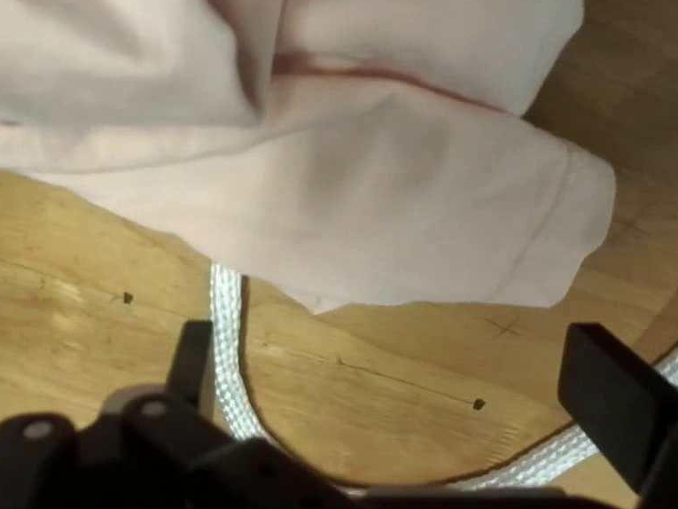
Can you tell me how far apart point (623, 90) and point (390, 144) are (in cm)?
7.9

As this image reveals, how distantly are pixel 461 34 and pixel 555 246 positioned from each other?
0.08 m

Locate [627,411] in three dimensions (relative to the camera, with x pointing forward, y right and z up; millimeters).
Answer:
(139, 58, -32)

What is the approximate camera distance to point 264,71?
16.9cm

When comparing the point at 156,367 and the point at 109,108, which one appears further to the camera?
the point at 156,367

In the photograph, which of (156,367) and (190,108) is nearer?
(190,108)

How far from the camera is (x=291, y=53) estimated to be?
18.6 centimetres

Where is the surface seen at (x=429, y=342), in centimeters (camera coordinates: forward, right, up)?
(27.6, 3.7, -3.7)

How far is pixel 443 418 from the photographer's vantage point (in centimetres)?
29.4

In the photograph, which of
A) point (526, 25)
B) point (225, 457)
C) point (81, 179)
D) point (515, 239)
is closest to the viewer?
point (225, 457)

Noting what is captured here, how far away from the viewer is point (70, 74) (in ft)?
0.42

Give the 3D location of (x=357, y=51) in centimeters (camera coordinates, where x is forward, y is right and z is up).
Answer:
(18.4, 0.5, 5.7)

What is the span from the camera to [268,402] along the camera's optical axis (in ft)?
0.99

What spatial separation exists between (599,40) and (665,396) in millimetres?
125

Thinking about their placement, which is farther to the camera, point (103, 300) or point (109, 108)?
point (103, 300)

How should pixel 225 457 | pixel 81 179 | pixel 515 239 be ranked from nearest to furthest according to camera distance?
pixel 225 457, pixel 515 239, pixel 81 179

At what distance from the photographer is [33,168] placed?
0.551 ft

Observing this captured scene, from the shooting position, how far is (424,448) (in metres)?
0.30

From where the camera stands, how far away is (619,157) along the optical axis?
0.756 feet

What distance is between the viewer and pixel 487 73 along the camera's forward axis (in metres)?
0.19

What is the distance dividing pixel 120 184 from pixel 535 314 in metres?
0.17

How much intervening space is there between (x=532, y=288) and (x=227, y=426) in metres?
0.16

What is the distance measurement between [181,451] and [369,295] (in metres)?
0.14
